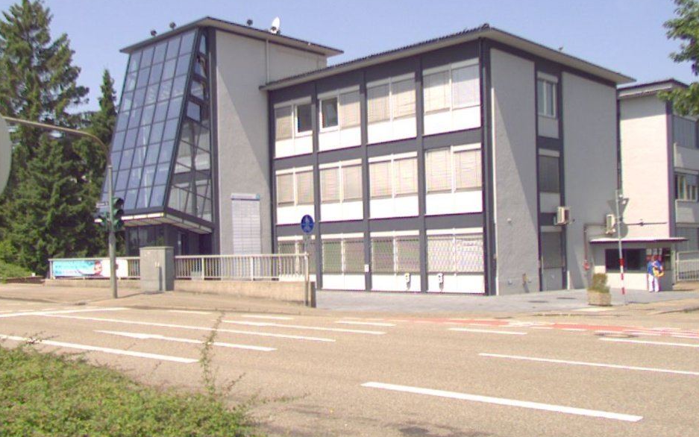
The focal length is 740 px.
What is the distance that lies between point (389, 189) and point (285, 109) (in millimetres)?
8267

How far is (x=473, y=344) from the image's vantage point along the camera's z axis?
1319 cm

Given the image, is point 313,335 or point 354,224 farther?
point 354,224

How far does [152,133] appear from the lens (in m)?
42.0

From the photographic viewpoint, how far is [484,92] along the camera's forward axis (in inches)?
1263

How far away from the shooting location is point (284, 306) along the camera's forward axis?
23.8 m

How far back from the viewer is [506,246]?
32.6m

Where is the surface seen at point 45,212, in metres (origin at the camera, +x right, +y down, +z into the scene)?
(-17.30, -0.32, 41.11)

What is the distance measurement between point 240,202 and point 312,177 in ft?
13.0

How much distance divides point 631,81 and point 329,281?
65.3 feet

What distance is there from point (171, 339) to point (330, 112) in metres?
27.0

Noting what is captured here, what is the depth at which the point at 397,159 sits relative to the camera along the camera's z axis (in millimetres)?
35045

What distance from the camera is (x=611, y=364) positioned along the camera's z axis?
10625 mm

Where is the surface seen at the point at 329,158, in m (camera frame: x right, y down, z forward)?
(-1.08, -2.95, 37.73)

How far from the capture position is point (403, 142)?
3478 centimetres

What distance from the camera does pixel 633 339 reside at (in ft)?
45.4

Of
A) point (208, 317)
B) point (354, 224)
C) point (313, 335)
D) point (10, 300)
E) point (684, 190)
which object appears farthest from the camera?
point (684, 190)

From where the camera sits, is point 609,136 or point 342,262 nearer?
point 342,262

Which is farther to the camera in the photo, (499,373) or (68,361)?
(68,361)

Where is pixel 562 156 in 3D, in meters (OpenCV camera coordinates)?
(10.23, -2.93, 37.29)

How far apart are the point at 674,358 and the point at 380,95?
84.9ft

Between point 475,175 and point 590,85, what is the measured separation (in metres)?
11.3

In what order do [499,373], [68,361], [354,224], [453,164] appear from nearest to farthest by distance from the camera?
[499,373], [68,361], [453,164], [354,224]
